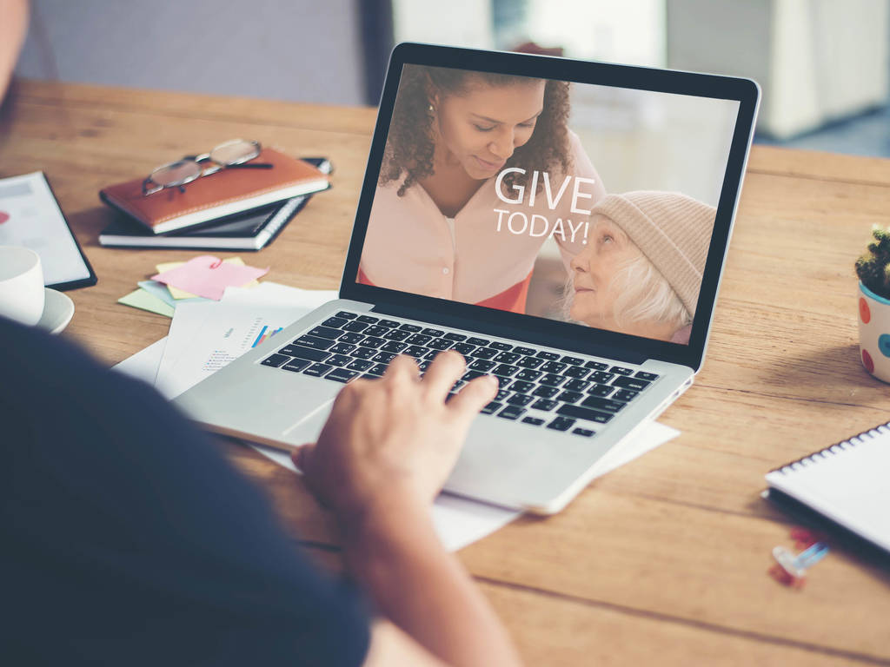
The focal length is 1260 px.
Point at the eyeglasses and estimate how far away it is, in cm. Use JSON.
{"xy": [195, 169], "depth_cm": 119.7}
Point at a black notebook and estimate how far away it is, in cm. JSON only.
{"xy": [218, 232], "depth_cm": 113.0}
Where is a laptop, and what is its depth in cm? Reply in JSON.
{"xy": [518, 261], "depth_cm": 92.6}
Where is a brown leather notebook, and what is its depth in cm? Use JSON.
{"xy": [216, 193], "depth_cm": 116.4}
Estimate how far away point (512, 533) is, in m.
0.77
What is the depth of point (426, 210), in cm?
96.1
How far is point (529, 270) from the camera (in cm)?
92.1
